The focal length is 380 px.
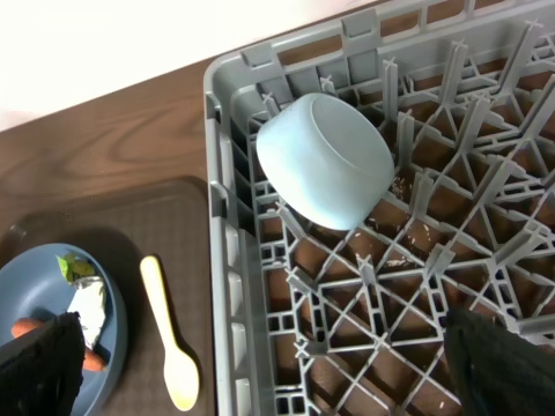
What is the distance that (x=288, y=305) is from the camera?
350 millimetres

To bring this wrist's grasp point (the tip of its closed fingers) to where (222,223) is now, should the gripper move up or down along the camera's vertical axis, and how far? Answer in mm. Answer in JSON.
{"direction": "up", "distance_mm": 22}

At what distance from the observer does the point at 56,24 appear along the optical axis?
0.417m

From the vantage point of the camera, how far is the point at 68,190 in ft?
1.589

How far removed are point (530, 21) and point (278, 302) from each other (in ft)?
1.111

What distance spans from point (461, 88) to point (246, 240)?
0.841 ft

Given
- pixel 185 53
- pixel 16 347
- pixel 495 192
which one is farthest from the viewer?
pixel 185 53

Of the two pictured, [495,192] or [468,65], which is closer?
[495,192]

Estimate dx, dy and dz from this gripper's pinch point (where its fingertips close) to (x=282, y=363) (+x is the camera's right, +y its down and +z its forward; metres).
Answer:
(0.010, 0.104, 0.239)

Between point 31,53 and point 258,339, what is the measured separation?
43.9cm

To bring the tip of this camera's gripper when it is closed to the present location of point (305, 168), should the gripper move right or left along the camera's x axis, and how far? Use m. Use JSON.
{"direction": "right", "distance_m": 0.027}

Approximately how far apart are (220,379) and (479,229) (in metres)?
0.243

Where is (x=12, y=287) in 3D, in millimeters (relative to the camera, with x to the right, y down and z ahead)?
(-305, 91, 411)

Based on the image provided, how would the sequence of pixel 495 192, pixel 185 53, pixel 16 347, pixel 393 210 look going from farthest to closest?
1. pixel 185 53
2. pixel 393 210
3. pixel 495 192
4. pixel 16 347

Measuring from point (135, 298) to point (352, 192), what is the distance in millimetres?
264

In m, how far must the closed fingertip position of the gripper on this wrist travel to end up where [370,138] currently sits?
0.239

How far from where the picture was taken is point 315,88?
40.1 cm

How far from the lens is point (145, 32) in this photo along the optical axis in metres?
0.447

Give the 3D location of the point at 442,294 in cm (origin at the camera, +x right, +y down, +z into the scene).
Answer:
(13.5, 7.1, 31.5)

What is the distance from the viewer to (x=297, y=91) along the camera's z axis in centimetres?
40.2

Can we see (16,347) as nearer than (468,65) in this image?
Yes

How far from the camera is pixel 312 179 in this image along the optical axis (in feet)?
0.953

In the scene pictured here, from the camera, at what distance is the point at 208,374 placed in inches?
13.63

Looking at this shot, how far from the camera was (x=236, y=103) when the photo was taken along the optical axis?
1.284 ft

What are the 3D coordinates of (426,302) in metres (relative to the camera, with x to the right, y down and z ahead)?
(0.123, 0.078, 0.318)

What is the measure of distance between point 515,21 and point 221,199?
304 mm
